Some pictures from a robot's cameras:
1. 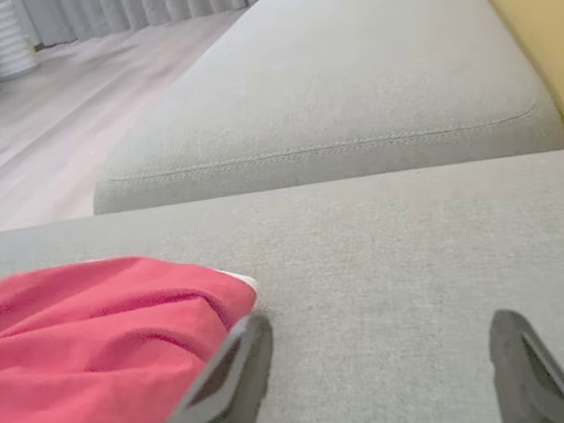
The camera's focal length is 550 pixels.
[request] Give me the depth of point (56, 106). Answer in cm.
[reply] 259 centimeters
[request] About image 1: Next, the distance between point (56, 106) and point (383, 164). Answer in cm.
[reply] 231 centimeters
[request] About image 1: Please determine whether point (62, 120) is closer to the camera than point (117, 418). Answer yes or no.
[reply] No
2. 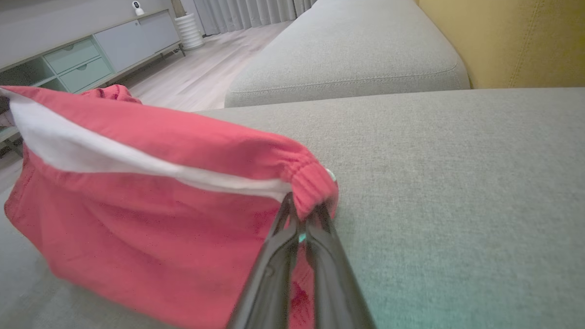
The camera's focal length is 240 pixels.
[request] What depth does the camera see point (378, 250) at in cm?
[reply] 15 centimeters
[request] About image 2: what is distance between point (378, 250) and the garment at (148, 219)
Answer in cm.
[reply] 14 centimeters
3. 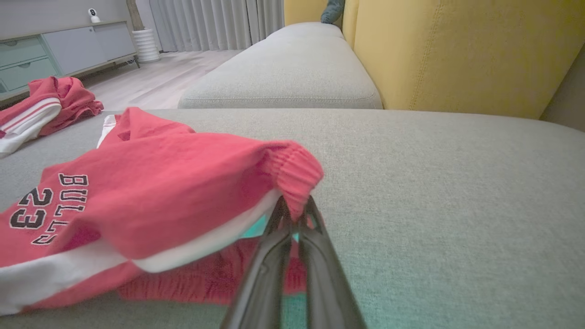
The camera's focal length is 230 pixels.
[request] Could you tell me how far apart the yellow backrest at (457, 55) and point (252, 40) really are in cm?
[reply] 363 centimeters
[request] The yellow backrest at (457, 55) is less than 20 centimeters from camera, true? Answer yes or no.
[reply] No
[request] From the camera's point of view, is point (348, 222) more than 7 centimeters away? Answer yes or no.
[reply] Yes
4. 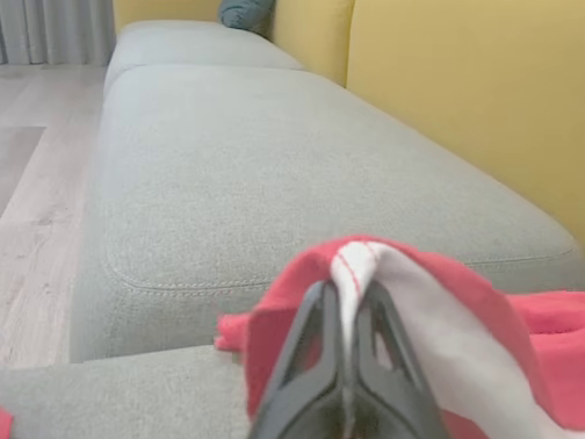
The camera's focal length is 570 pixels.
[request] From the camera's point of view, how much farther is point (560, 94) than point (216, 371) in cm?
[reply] 39 centimeters
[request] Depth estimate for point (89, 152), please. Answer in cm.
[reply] 194 centimeters
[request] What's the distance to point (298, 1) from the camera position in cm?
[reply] 197 centimeters
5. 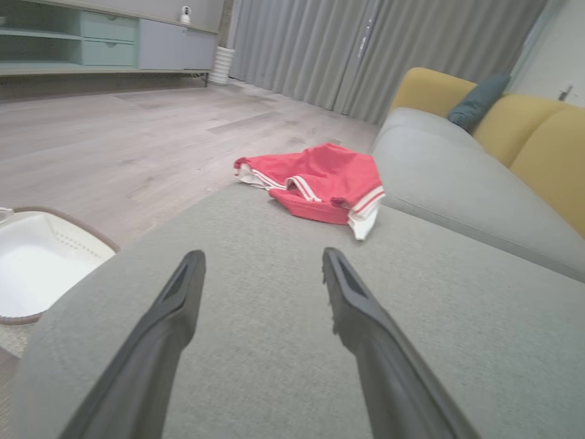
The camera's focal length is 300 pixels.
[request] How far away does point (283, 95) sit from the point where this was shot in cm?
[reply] 390 centimeters
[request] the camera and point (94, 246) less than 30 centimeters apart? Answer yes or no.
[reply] No
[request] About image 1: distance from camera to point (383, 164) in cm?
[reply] 58 centimeters
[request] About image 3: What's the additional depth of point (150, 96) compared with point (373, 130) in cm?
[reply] 143 centimeters
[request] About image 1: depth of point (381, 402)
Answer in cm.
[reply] 21 centimeters
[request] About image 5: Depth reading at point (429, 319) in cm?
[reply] 29 centimeters
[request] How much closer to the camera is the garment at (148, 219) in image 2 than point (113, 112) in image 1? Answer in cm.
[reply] 217 centimeters
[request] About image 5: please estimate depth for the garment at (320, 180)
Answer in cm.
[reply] 47 centimeters
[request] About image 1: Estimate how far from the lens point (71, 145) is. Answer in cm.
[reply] 204 centimeters
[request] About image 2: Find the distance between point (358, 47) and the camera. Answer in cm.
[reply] 56 centimeters
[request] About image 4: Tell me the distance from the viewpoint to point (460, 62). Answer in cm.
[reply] 99 centimeters
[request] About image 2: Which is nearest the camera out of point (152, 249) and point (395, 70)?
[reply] Point (152, 249)
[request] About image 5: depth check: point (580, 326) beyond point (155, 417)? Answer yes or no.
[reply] Yes
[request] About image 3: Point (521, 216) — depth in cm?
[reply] 17 centimeters
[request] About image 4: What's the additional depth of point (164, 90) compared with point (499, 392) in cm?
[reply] 103 centimeters
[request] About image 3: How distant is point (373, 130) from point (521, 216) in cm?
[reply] 17 centimeters
